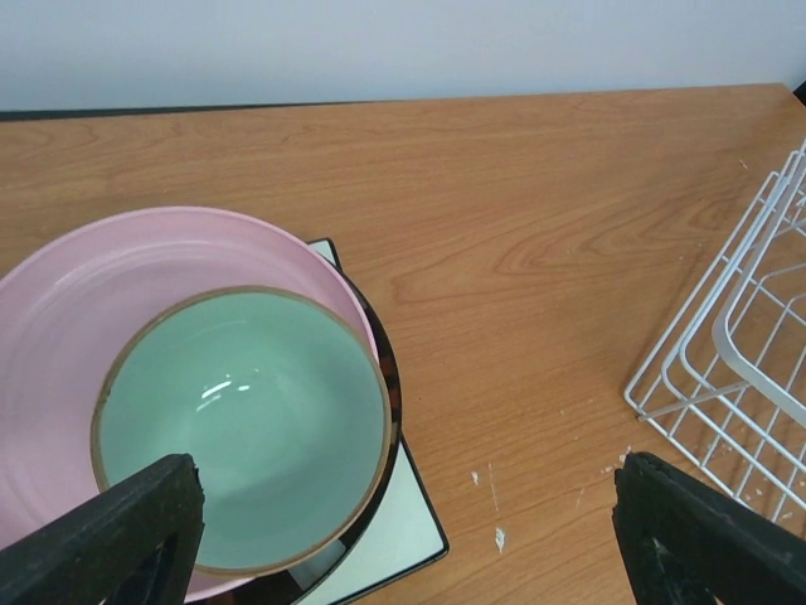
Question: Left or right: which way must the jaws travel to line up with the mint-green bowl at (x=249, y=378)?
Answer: I'd say left.

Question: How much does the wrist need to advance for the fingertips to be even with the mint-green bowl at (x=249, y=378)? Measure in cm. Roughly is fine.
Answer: The mint-green bowl at (x=249, y=378): 13cm.

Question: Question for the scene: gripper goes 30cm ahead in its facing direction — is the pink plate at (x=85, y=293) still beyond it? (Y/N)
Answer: N

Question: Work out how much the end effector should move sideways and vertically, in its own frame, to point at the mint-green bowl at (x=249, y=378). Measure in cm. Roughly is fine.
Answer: The gripper should go 8cm to the left and 6cm down.

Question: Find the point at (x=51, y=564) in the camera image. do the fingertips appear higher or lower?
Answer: The fingertips are higher in the camera image.

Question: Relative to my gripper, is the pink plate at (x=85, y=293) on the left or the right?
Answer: Hmm, left.

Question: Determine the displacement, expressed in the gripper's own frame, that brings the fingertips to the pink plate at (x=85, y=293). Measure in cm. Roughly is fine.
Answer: The fingertips will meet the pink plate at (x=85, y=293) after a gripper-frame move of 17cm to the left, 3cm down and 17cm forward.

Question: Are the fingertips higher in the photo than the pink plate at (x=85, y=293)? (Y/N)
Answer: N.

